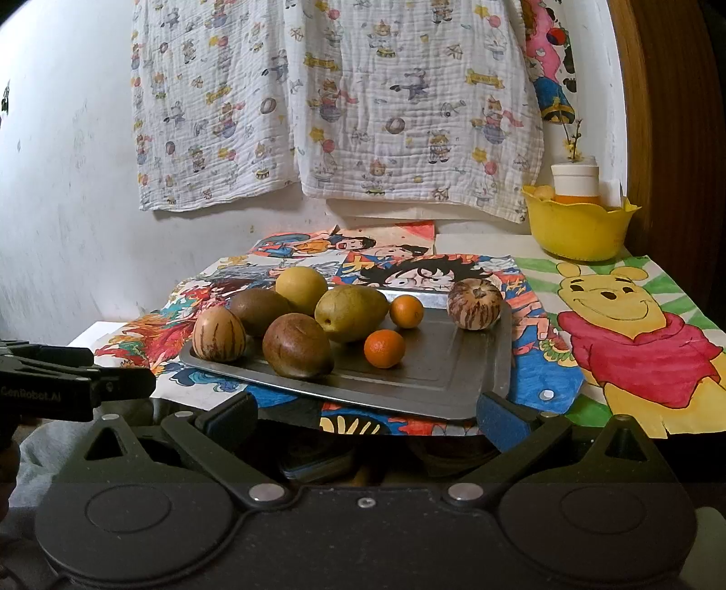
> width of the striped round fruit at (474, 303), in centimetres? Return JSON.
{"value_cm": 5.1}
> I need to know which is nearer the camera, the green-yellow mango at (350, 312) or the yellow bowl at (579, 227). Return JSON.
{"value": "green-yellow mango"}
> Which sits further from the lens, the grey metal tray at (454, 377) or the kiwi-brown fruit at (259, 311)? Return JSON.
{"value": "kiwi-brown fruit"}
